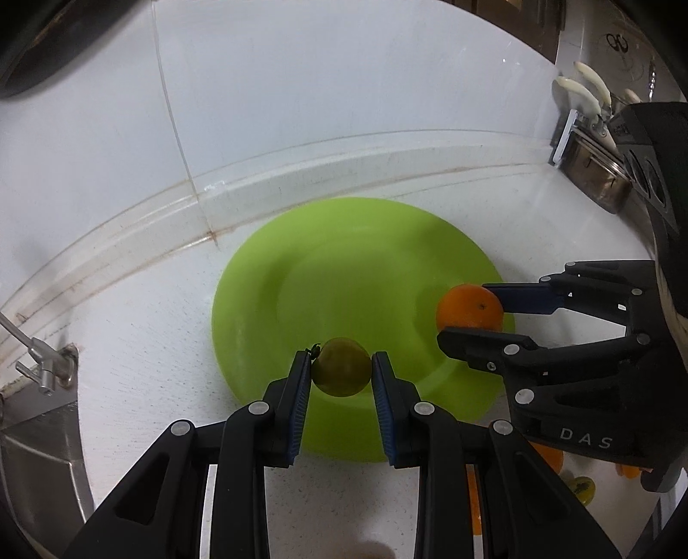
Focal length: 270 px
Q1. How much farther away does the spot at (476, 186) sit than the spot at (313, 432)?
A1. 7.2 inches.

Q2. Measure the spot at (370, 253) to the spot at (386, 391), straight line.
A2. 5.8 inches.

Q3. Find the difference in distance from the camera, the spot at (469, 268) versus the spot at (386, 391).
A3. 4.4 inches.

Q4. So how far away from us is the spot at (370, 253) in this picture?
A4. 8.5 inches.

Q5. I need to know: is the spot at (370, 487) nearer the camera than the spot at (396, 198) is? Yes or no?
A5. Yes.

Q6. If you measured straight from the spot at (469, 268) to the spot at (370, 487) with a ruler, what would you get?
A6. 6.9 inches.

Q7. Kindly provide the distance between the spot at (313, 432) and the spot at (476, 186).
A7. 13.7 inches.

